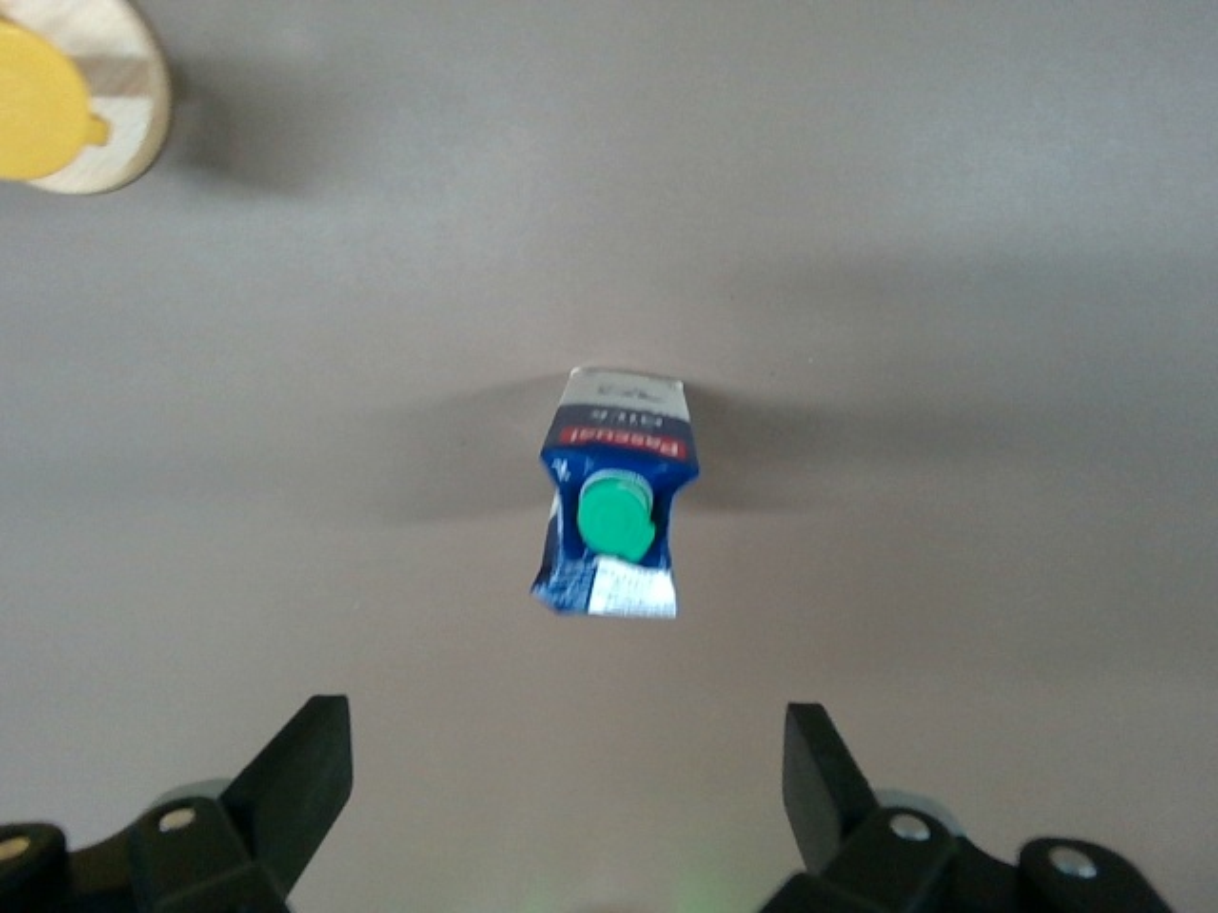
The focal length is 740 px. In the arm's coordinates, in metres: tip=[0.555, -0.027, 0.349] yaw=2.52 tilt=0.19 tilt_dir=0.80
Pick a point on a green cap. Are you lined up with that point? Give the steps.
Green cap: at (613, 516)
Where the gripper would land: (600, 513)
Gap right in the picture ≈ 0.006 m
Gap up in the picture ≈ -0.001 m
Picture right, in the arm's axes = (cos(yaw), sin(yaw)) = (cos(2.52), sin(2.52)) = (-0.813, 0.582)
Picture up, in the arm's axes = (-sin(yaw), cos(yaw)) = (-0.582, -0.813)
Move = gap right × picture right + gap up × picture up = 0.006 × (-0.813, 0.582) + (-0.001) × (-0.582, -0.813) = (-0.004, 0.004) m
Target = tip + move = (0.555, -0.027) + (-0.004, 0.004) = (0.551, -0.023) m
Length of the move = √((-0.004)² + 0.004²) = 0.006 m
Lined up (within 0.02 m)? 0.006 < 0.02, so yes
